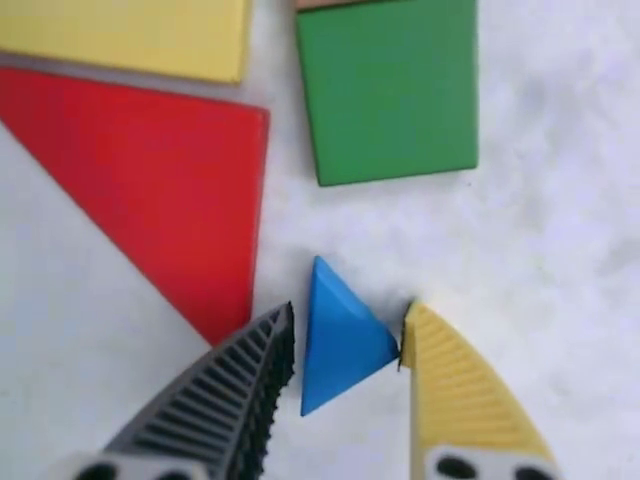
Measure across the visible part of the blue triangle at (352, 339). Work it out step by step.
Real span ≈ 2.3 cm
Endpoints: (306, 336), (396, 343)
Span in the image = sqrt((396 - 306)^2 + (343 - 336)^2) = 90 px
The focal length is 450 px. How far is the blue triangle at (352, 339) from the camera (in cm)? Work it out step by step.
Distance = focal length * real span / span in the image = 450 * 2.3 / 90 = 11.5 cm
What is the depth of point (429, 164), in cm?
9.8
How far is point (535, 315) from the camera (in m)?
0.12
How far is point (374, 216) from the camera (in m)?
0.11
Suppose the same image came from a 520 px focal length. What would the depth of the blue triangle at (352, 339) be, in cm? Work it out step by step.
Distance = focal length * real span / span in the image = 520 * 2.3 / 90 = 13.3 cm
